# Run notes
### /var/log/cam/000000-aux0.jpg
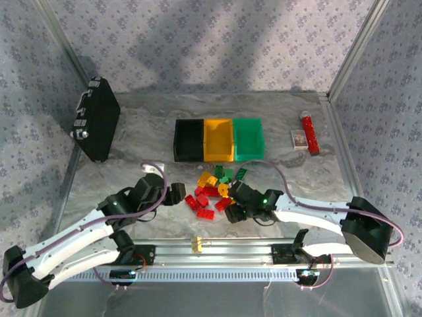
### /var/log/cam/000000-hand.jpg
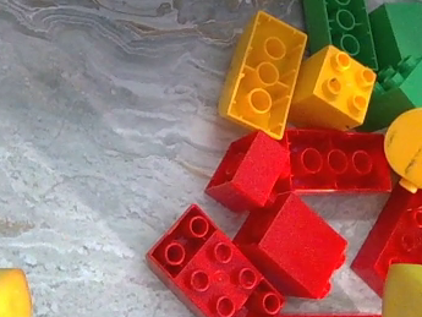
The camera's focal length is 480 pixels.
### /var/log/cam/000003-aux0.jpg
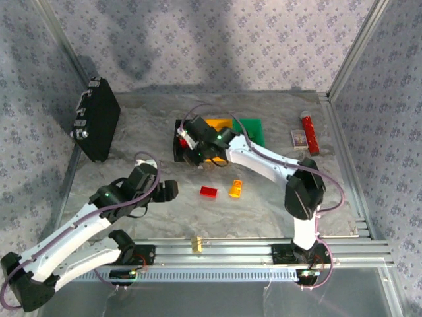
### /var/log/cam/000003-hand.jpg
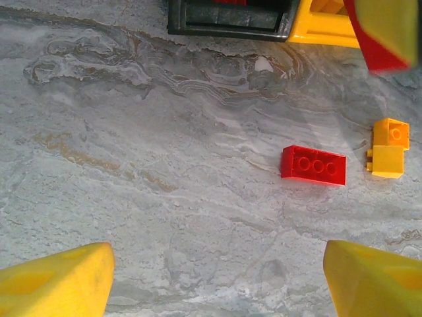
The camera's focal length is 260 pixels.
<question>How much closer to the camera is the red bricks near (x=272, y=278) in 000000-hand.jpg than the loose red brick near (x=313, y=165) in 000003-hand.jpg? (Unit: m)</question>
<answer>0.03 metres</answer>
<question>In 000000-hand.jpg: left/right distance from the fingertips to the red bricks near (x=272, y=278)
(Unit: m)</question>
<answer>right by 0.03 metres</answer>
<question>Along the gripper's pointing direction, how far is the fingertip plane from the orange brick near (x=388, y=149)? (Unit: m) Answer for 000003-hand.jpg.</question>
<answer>0.20 metres</answer>
